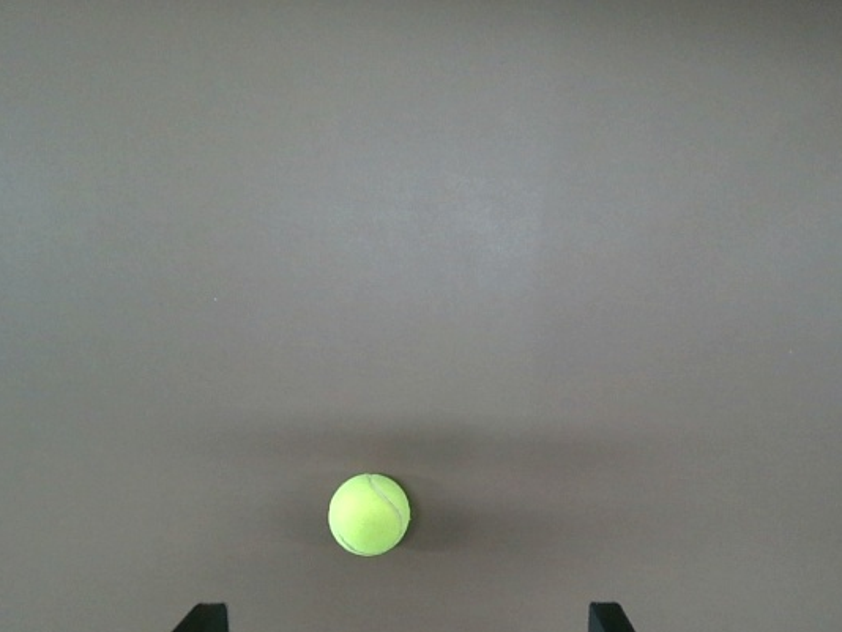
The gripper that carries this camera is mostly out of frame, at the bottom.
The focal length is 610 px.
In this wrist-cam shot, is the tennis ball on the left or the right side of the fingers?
left
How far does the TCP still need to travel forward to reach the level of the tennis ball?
0.333 m
